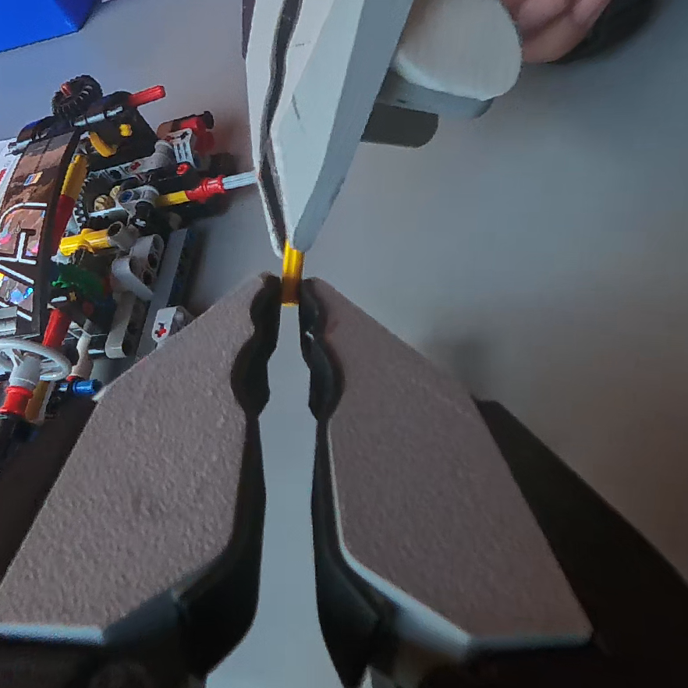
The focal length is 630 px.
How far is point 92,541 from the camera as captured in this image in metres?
0.07

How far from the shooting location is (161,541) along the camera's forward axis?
72mm

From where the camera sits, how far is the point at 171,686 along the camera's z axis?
0.230ft

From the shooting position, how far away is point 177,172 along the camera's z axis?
0.766 feet

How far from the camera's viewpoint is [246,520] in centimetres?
7.6

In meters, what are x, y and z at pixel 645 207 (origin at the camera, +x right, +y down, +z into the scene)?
(0.086, -0.040, 0.191)

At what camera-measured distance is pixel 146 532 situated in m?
0.07

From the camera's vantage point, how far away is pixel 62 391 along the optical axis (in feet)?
0.65

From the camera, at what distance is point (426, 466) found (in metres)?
0.09
